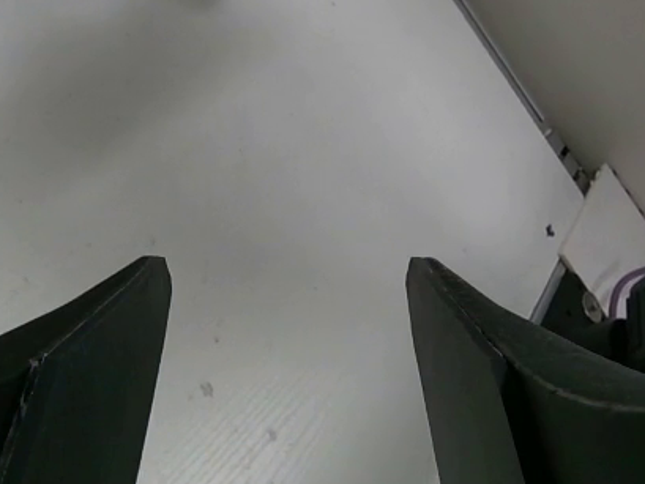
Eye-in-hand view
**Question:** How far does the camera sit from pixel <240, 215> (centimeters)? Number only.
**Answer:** 37.0

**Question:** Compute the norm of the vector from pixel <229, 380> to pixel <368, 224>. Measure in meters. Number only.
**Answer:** 0.158

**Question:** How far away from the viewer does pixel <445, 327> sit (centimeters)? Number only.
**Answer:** 10.7

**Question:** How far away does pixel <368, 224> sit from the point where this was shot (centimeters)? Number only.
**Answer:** 43.8

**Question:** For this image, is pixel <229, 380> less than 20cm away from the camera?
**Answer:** no

